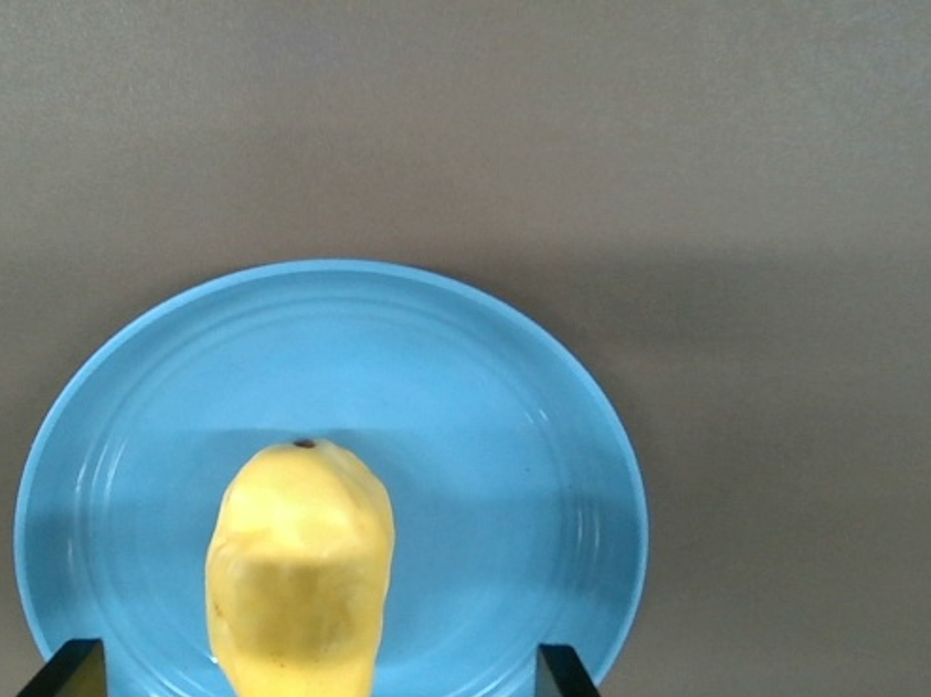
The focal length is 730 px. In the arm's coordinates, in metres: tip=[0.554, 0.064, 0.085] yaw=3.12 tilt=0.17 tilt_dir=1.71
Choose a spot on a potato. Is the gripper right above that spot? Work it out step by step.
Potato: pixel (300, 586)
Going straight down, the gripper lands at: (330, 590)
Offset right in the image ≈ -0.008 m
Offset up in the image ≈ 0.002 m
Image right, in the arm's axes = (cos(yaw), sin(yaw)) = (cos(3.12), sin(3.12)) = (-1.000, 0.022)
Image up, in the arm's axes = (-sin(yaw), cos(yaw)) = (-0.022, -1.000)
Move = offset right · image right + offset up · image up = -0.008 · (-1.000, 0.022) + 0.002 · (-0.022, -1.000) = (0.008, -0.002) m
Goal = tip + move = (0.554, 0.064) + (0.008, -0.002) = (0.562, 0.062) m
Distance to move = √(0.008² + (-0.002)²) = 0.008 m
Lined up (within 0.02 m)? 0.008 < 0.02, so yes
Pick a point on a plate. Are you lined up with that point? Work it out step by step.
Plate: pixel (522, 428)
Going straight down, the gripper lands at: (330, 590)
Offset right in the image ≈ 0.060 m
Offset up in the image ≈ 0.027 m
Image right, in the arm's axes = (cos(yaw), sin(yaw)) = (cos(3.12), sin(3.12)) = (-1.000, 0.022)
Image up, in the arm's axes = (-sin(yaw), cos(yaw)) = (-0.022, -1.000)
Move = offset right · image right + offset up · image up = 0.060 · (-1.000, 0.022) + 0.027 · (-0.022, -1.000) = (-0.061, -0.026) m
Goal = tip + move = (0.554, 0.064) + (-0.061, -0.026) = (0.493, 0.038) m
Distance to move = √((-0.061)² + (-0.026)²) = 0.066 m
Lined up (within 0.02 m)? 0.066 ≥ 0.02, so no
